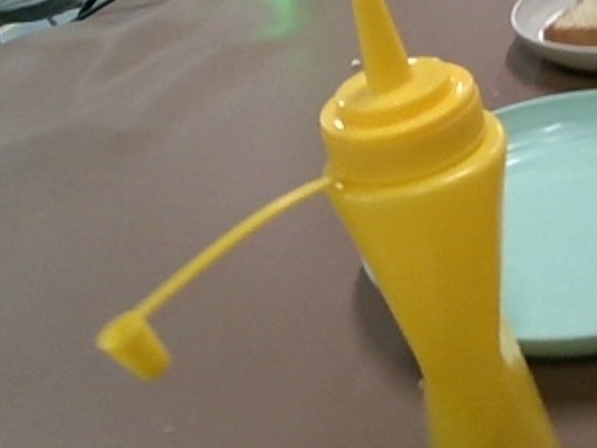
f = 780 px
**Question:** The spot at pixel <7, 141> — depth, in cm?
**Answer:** 71.2 centimeters

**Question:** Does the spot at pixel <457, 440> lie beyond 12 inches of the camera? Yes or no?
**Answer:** No

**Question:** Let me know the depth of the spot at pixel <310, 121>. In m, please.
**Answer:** 0.556 meters

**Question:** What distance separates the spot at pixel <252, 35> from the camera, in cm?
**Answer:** 77.3 centimeters

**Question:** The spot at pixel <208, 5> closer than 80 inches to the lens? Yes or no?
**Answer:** Yes

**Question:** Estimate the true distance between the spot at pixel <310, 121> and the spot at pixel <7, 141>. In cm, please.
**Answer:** 29.8 centimeters

